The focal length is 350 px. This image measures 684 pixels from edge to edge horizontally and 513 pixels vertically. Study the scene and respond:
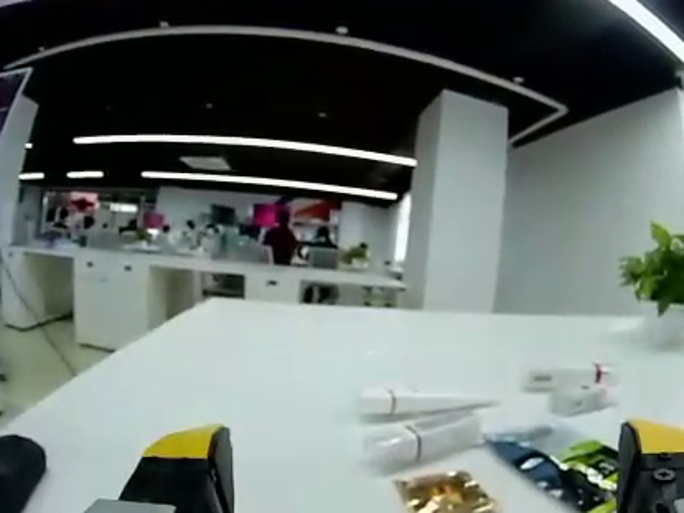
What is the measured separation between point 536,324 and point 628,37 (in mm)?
2305

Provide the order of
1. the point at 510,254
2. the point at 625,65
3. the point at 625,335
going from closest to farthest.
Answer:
the point at 625,335, the point at 625,65, the point at 510,254

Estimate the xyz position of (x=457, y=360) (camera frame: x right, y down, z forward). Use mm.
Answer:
(199, 185, 574)

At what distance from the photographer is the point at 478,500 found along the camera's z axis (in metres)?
0.196

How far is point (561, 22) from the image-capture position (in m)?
1.681

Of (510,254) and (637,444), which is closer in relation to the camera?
(637,444)

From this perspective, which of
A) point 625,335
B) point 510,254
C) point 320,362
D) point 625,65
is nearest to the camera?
point 320,362

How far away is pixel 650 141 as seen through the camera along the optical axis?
176.7 centimetres

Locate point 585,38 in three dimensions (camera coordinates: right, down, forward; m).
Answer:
(1.651, -1.644, 1.706)

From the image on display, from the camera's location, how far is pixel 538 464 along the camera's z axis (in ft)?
0.747

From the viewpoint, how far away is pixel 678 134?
149.6 cm

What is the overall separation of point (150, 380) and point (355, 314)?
0.674 meters

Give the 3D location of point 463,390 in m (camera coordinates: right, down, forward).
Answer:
(0.159, 0.182, 0.426)

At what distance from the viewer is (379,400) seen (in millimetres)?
350

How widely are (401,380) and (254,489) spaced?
0.296 m

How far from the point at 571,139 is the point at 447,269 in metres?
1.781

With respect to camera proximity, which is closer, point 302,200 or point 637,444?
point 637,444

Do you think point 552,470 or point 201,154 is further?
point 201,154

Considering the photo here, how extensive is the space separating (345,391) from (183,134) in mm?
4805

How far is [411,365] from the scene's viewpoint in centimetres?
53.9

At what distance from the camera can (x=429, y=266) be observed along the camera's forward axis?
9.778 ft

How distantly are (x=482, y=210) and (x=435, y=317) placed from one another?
7.667 feet

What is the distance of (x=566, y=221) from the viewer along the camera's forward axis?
2.717m
